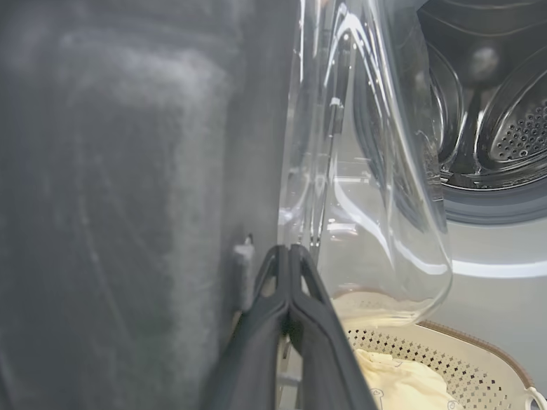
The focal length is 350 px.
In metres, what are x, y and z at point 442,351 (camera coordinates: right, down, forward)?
(0.258, 0.226, 0.518)

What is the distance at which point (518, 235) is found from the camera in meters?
0.442

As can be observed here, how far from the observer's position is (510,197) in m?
0.432

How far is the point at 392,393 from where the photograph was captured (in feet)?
1.490

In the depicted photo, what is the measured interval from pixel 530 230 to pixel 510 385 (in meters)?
0.217

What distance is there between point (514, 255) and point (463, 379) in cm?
21.0

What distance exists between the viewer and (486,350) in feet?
1.579

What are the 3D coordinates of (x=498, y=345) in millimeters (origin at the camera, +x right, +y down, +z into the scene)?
(347, 218, 513)

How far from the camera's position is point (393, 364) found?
0.487 metres

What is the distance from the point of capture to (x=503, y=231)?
45.0 cm

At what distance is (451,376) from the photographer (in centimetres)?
52.3

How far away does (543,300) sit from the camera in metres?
0.446

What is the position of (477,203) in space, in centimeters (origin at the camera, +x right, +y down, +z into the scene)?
(27.4, -0.2, 45.4)

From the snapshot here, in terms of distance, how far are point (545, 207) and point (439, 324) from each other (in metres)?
0.240

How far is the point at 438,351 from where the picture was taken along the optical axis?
1.709 ft
